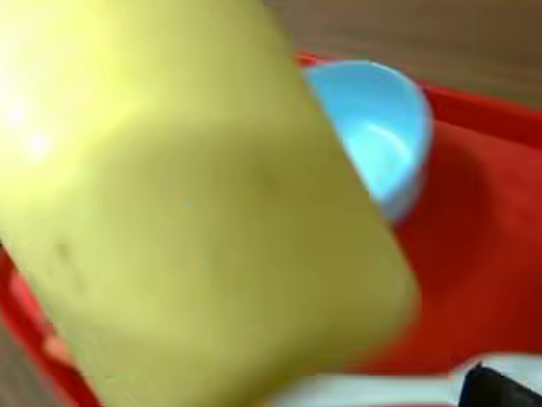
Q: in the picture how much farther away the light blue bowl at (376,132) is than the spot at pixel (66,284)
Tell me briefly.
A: The light blue bowl at (376,132) is 0.279m farther back.
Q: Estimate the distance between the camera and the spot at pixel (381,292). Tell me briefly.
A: I'd say 0.097m.
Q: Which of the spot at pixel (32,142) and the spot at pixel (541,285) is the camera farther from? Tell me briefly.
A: the spot at pixel (541,285)
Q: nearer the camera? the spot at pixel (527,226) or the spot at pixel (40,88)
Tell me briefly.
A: I'd say the spot at pixel (40,88).
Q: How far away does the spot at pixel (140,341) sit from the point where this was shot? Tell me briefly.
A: Roughly 0.081m.
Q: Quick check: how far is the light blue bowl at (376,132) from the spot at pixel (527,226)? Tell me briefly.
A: roughly 0.107m
